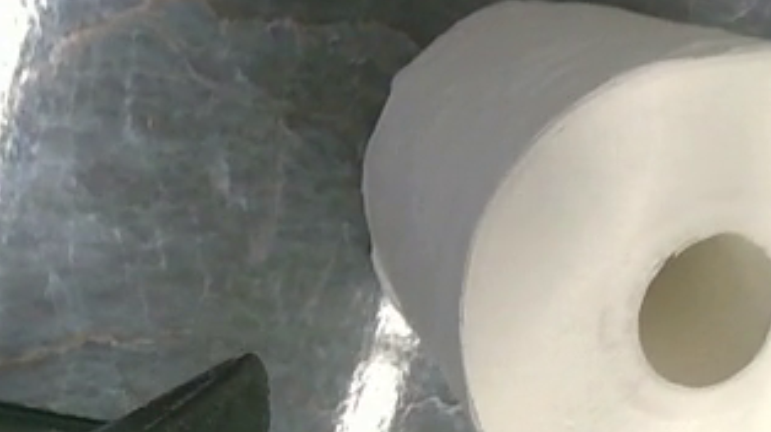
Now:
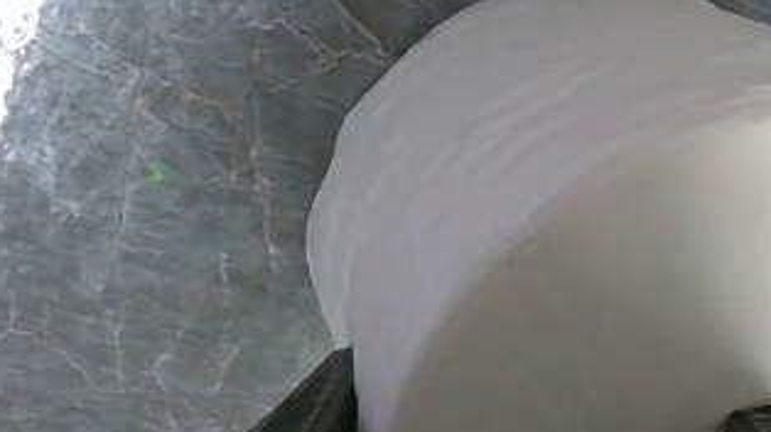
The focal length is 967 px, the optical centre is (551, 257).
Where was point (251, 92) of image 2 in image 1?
[355, 107]
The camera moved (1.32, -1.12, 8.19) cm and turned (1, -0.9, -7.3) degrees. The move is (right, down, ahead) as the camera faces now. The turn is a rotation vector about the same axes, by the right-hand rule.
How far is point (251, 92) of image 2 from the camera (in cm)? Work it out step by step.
Match in image 1: (355, 107)
Lens distortion: small
Without the rotation = (355, 107) rotated by (-1, 0.9, 7.3) degrees = (391, 102)
Parallax in x = 391 - 251 = 140 px
Pixels from centre = 391 - 551 = -160 px
Depth = (focal length · move right - pixels from centre · move ahead) / parallax = (967 · 1.32 - (-160) · 8.19) / 140 = (1276.44 - (-1310.4)) / 140 = 2586.84 / 140 = 18.5 cm
